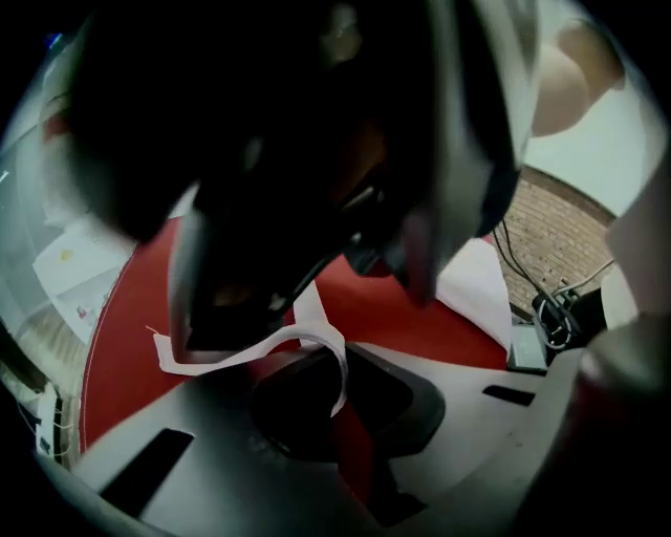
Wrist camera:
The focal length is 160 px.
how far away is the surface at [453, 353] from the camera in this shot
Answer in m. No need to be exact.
0.13 m
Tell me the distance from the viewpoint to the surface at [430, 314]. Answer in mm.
164 mm
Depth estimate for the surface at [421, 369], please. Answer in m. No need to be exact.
0.05 m
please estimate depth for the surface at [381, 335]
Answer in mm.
146 mm
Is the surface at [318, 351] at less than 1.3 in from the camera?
nope
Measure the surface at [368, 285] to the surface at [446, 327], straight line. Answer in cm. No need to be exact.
10 cm
